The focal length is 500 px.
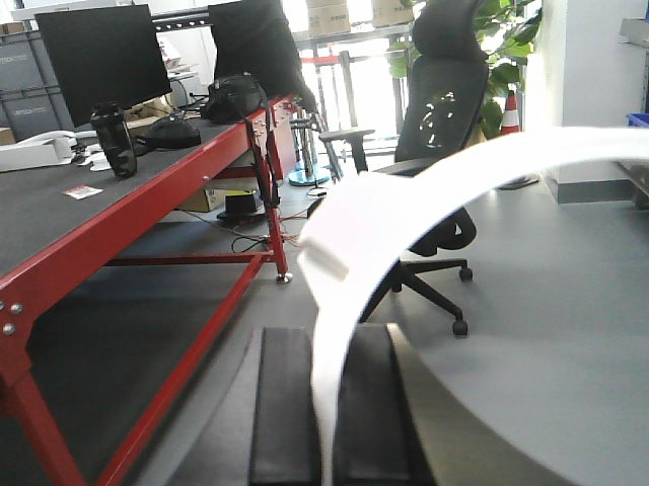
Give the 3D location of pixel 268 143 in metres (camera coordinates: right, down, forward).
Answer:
(-0.239, -0.362, 2.173)

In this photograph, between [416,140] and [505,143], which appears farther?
[416,140]

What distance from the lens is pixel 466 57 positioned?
164.4 cm

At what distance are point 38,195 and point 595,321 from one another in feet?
5.86

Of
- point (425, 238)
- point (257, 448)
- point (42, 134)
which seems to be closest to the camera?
point (257, 448)

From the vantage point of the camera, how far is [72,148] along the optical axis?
72.41 inches

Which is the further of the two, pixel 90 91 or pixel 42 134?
pixel 42 134

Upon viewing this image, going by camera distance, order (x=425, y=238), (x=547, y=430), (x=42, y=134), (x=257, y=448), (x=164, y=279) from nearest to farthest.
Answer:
1. (x=257, y=448)
2. (x=547, y=430)
3. (x=425, y=238)
4. (x=42, y=134)
5. (x=164, y=279)

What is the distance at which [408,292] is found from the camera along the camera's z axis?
206.5 cm

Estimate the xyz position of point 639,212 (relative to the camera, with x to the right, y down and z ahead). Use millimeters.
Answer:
(1453, -67, 2333)

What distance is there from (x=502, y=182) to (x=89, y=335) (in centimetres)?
236.9

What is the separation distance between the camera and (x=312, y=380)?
0.09 m

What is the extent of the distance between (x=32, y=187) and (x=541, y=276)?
1.82 metres

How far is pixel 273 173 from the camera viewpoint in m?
2.16

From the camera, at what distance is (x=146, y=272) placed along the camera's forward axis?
261.7cm

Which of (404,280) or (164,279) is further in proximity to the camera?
(164,279)

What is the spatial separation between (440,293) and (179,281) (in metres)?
1.25

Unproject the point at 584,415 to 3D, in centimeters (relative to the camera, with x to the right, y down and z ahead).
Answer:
(71.0, 51.5, 137.9)

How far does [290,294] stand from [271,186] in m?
0.48

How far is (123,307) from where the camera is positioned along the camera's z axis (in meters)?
2.34

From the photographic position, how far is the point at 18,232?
115.4 cm

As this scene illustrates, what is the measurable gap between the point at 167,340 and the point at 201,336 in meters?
0.33

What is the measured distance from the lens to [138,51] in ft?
5.66
